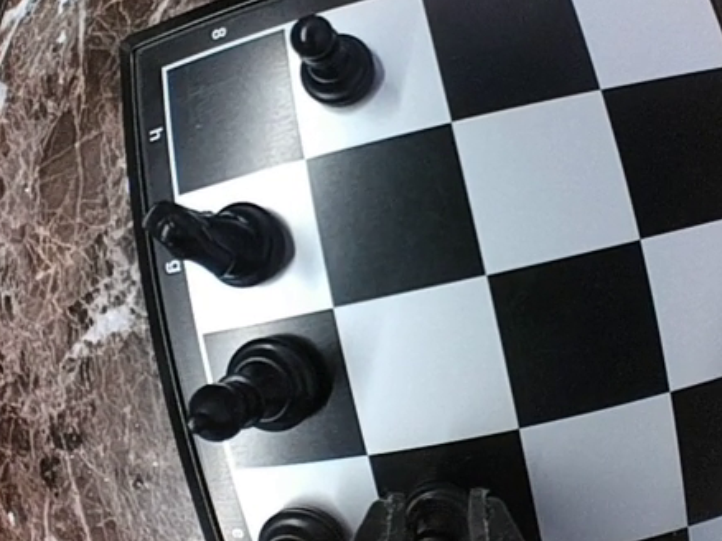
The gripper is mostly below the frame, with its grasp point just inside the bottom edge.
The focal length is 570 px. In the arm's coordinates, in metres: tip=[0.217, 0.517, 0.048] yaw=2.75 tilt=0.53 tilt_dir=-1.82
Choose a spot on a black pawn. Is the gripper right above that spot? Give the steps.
Black pawn: at (338, 73)
Going straight down, the gripper lands at: (443, 493)
Error right in the image: about -0.019 m
Error up in the image: about 0.084 m
Image right, in the arm's axes = (cos(yaw), sin(yaw)) = (cos(2.75), sin(2.75)) = (-0.924, 0.382)
Image up, in the arm's axes = (-sin(yaw), cos(yaw)) = (-0.382, -0.924)
Move = error right * image right + error up * image up = -0.019 * (-0.924, 0.382) + 0.084 * (-0.382, -0.924) = (-0.015, -0.085) m
Goal = tip + move = (0.217, 0.517) + (-0.015, -0.085) = (0.202, 0.432) m
Distance to move = sqrt((-0.015)^2 + (-0.085)^2) = 0.086 m
Lined up (within 0.02 m)? 0.086 >= 0.02, so no
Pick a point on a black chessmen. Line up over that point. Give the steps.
Black chessmen: at (239, 243)
Going straight down, the gripper lands at: (443, 493)
Error right in the image: about -0.036 m
Error up in the image: about 0.051 m
Image right, in the arm's axes = (cos(yaw), sin(yaw)) = (cos(2.75), sin(2.75)) = (-0.924, 0.382)
Image up, in the arm's axes = (-sin(yaw), cos(yaw)) = (-0.382, -0.924)
Move = error right * image right + error up * image up = -0.036 * (-0.924, 0.382) + 0.051 * (-0.382, -0.924) = (0.014, -0.061) m
Goal = tip + move = (0.217, 0.517) + (0.014, -0.061) = (0.231, 0.456) m
Distance to move = sqrt(0.014^2 + (-0.061)^2) = 0.063 m
Lined up before moving (within 0.02 m)? 0.063 >= 0.02, so no
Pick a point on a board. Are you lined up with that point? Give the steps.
Board: at (632, 274)
Going straight down, the gripper lands at: (443, 493)
Error right in the image: about 0.038 m
Error up in the image: about 0.044 m
Image right, in the arm's axes = (cos(yaw), sin(yaw)) = (cos(2.75), sin(2.75)) = (-0.924, 0.382)
Image up, in the arm's axes = (-sin(yaw), cos(yaw)) = (-0.382, -0.924)
Move = error right * image right + error up * image up = 0.038 * (-0.924, 0.382) + 0.044 * (-0.382, -0.924) = (-0.052, -0.026) m
Goal = tip + move = (0.217, 0.517) + (-0.052, -0.026) = (0.165, 0.491) m
Distance to move = sqrt((-0.052)^2 + (-0.026)^2) = 0.058 m
Lined up (within 0.02 m)? 0.058 >= 0.02, so no
